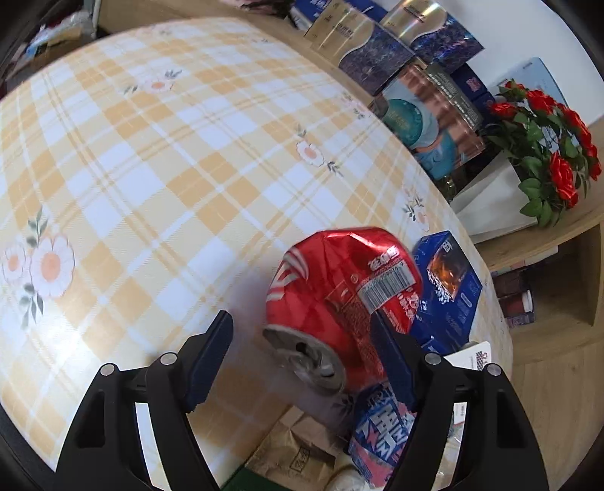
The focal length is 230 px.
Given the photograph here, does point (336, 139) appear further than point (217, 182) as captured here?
Yes

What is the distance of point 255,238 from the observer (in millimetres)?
149

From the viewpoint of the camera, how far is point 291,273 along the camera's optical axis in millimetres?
113

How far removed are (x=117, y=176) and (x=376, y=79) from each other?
0.554 m

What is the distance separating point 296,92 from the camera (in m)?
0.239

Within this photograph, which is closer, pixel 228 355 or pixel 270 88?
pixel 228 355

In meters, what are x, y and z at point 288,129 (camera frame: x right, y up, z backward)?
(-0.012, 0.118, -0.204)

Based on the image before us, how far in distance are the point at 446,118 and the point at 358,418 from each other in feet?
1.390

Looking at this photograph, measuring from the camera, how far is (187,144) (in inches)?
5.70

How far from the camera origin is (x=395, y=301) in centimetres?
13.5

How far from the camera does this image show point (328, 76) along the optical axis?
311 mm

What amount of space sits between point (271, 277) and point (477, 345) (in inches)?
7.08

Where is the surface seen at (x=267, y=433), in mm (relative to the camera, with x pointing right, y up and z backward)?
(-20, -110, -107)

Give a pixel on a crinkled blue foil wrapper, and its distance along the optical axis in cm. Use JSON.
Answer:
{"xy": [381, 426], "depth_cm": 11.4}

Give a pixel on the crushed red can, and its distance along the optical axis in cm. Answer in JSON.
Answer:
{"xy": [340, 299], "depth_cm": 12.0}

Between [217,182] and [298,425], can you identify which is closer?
[298,425]

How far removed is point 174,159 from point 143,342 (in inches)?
4.68

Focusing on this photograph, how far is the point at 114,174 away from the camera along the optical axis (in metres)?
0.110

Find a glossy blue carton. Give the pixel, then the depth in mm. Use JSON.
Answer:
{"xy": [444, 291], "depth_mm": 224}

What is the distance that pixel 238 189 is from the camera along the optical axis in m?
0.155
